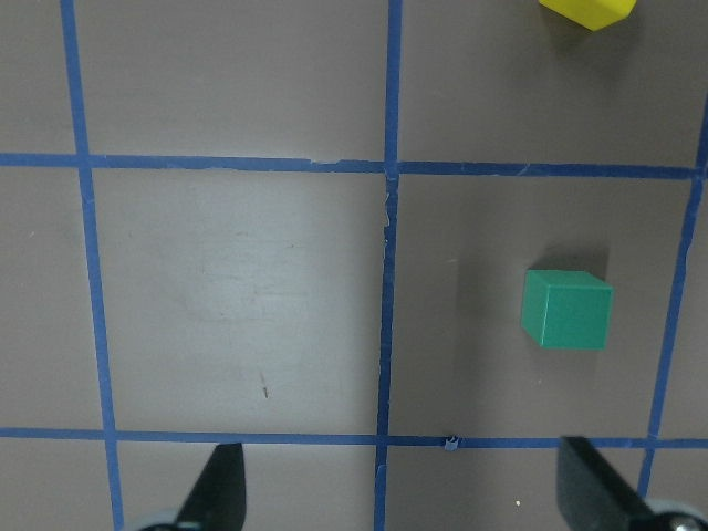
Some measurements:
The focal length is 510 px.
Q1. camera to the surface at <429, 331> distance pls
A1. 43 centimetres, roughly.

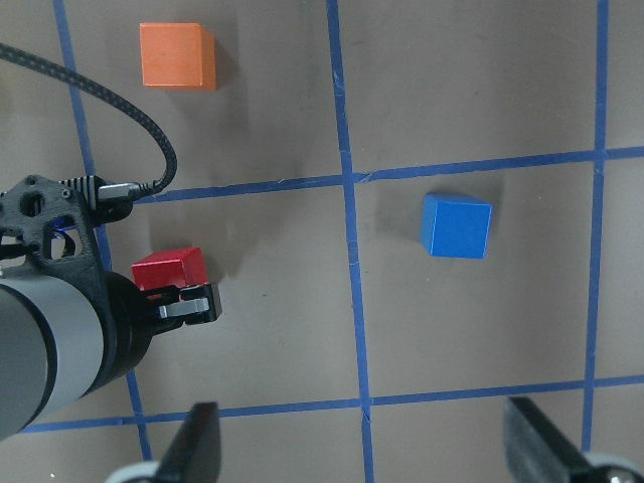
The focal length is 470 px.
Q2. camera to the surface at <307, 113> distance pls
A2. 43 centimetres, roughly.

